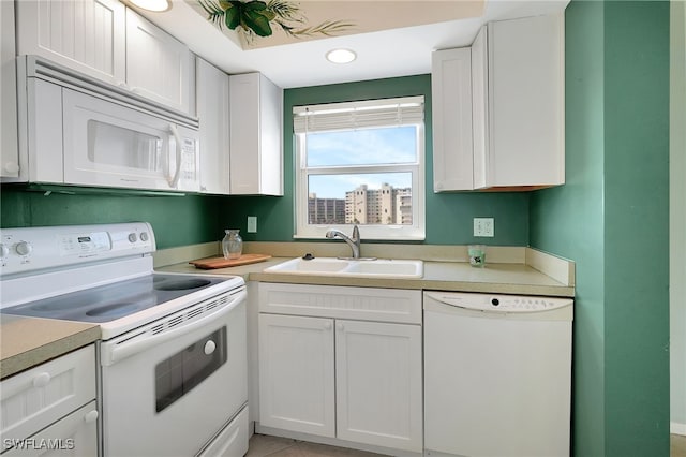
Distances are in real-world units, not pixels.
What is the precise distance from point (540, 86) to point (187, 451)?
2119 millimetres

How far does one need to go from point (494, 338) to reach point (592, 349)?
34cm

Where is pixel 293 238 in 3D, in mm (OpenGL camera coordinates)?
(-356, -73, -2482)

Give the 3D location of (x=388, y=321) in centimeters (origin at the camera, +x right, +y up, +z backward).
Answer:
(22, -44, -165)

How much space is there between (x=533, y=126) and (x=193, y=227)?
2059 millimetres

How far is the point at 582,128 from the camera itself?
136 cm

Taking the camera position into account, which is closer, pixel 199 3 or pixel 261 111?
pixel 199 3

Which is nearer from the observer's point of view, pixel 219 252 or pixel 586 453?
pixel 586 453

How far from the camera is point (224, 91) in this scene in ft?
7.08

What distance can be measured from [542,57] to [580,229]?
0.81 m

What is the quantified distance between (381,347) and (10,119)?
1609 mm

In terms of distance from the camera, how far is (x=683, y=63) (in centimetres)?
140

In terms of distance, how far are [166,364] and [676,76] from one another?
228 centimetres

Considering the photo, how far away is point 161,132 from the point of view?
1.50 meters

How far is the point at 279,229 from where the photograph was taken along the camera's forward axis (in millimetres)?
2514

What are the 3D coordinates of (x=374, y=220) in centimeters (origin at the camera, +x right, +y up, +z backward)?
(22, 6, -242)

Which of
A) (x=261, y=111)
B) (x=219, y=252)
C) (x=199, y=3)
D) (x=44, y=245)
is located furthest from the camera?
(x=219, y=252)

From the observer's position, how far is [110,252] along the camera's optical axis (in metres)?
1.59

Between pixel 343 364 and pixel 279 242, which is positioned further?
pixel 279 242

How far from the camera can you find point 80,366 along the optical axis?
941 mm

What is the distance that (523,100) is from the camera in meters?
1.60

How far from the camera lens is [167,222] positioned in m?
2.10

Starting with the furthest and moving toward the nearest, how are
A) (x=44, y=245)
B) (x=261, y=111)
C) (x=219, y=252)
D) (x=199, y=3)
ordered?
(x=219, y=252) → (x=261, y=111) → (x=199, y=3) → (x=44, y=245)
